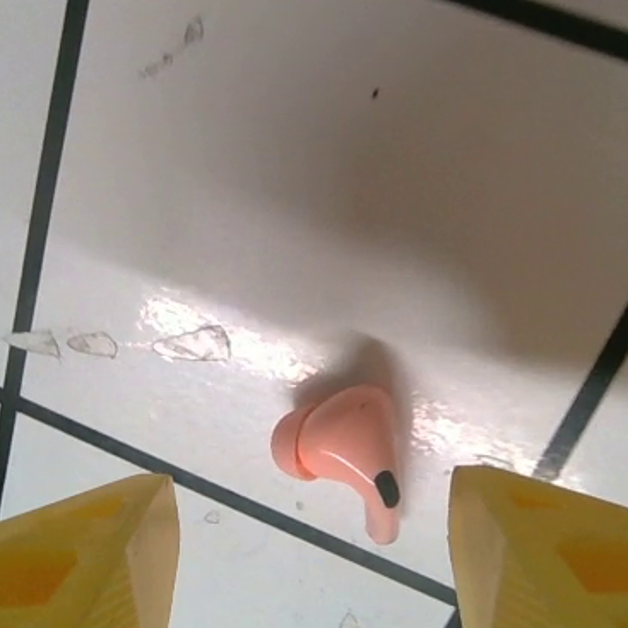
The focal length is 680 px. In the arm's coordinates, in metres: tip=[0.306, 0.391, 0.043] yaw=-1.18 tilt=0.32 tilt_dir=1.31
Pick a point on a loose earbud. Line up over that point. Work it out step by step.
Loose earbud: at (339, 457)
Going straight down, the gripper lands at: (330, 458)
Gap right in the picture: about 0.001 m
Gap up in the picture: about 0.001 m
Picture right, in the arm's axes = (cos(yaw), sin(yaw)) = (cos(-1.18), sin(-1.18)) = (0.381, -0.925)
Picture up, in the arm's axes = (-sin(yaw), cos(yaw)) = (0.925, 0.381)
Move = gap right * picture right + gap up * picture up = 0.001 * (0.381, -0.925) + 0.001 * (0.925, 0.381) = (0.001, -0.001) m
Goal = tip + move = (0.306, 0.391) + (0.001, -0.001) = (0.307, 0.390) m
Length of the move = sqrt(0.001^2 + (-0.001)^2) = 0.001 m
Lined up before moving (within 0.02 m)? 0.001 < 0.02, so yes
